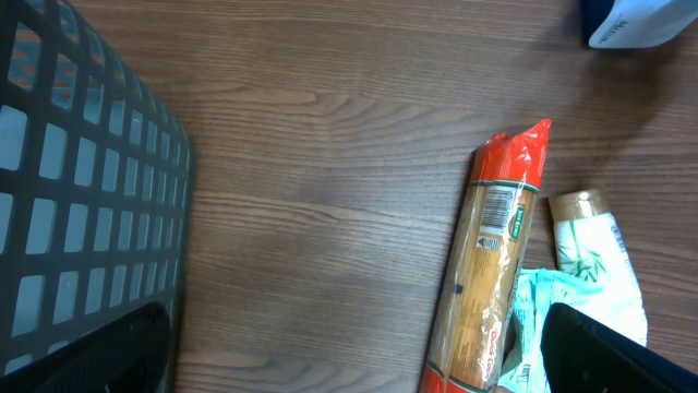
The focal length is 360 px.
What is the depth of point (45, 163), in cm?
16.4
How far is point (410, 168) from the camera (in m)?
0.378
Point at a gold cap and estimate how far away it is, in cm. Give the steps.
Location: (578, 205)
Opposite edges: (576, 192), (581, 217)
Span in the image = sqrt((581 - 576)^2 + (217 - 192)^2) = 25 px
Actual span: about 2.5 cm
Distance = focal length * actual span / span in the image = 360 * 2.5 / 25 = 36.0 cm
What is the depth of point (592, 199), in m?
0.336
